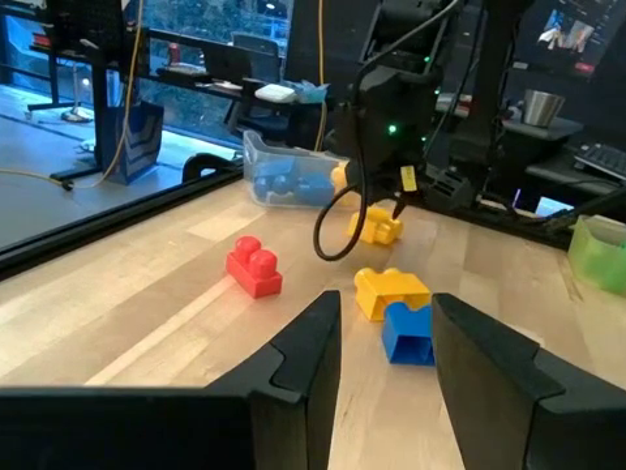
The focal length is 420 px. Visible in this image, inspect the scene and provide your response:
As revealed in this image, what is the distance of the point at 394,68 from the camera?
393mm

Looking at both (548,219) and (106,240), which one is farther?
(548,219)

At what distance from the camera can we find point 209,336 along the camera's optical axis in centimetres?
36.0

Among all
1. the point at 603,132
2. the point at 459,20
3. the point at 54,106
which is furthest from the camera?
the point at 54,106

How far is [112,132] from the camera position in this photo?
2.791 metres

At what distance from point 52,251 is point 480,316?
1.459 feet

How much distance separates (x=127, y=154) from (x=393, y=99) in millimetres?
2775

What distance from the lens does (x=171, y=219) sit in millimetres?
544

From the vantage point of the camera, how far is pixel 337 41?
306.3 centimetres

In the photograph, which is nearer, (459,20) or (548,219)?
(459,20)

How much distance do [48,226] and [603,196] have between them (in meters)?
2.324

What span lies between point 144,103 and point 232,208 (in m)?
2.600

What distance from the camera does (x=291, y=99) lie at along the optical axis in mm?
2160

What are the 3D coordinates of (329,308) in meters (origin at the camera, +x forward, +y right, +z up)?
(0.093, 0.004, -0.016)

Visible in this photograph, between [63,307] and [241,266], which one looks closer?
[63,307]

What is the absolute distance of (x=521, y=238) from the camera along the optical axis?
694 mm

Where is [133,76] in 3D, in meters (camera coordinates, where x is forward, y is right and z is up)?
(2.299, -0.950, 0.843)

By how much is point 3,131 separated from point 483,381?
408.0cm

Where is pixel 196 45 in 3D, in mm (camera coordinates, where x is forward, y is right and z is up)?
(2468, -667, 1091)

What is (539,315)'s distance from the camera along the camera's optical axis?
1.557 ft

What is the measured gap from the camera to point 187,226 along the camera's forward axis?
0.536m

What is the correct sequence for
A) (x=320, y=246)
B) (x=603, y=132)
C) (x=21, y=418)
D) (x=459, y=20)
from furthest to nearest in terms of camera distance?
(x=603, y=132) → (x=320, y=246) → (x=459, y=20) → (x=21, y=418)

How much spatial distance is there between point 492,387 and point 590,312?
0.539 m
